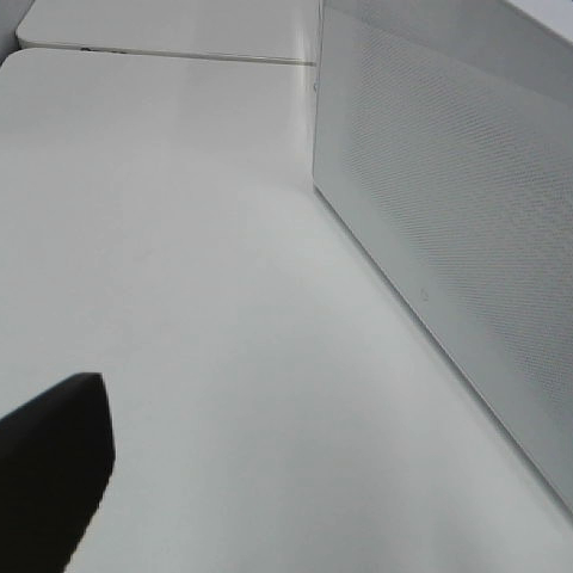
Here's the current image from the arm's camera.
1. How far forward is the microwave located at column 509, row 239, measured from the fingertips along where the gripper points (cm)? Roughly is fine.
Along the gripper's pointing direction, the microwave located at column 509, row 239 lies ahead of the fingertips by 20 centimetres.
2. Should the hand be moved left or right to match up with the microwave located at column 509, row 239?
Measured against the claw, the microwave located at column 509, row 239 lies right.
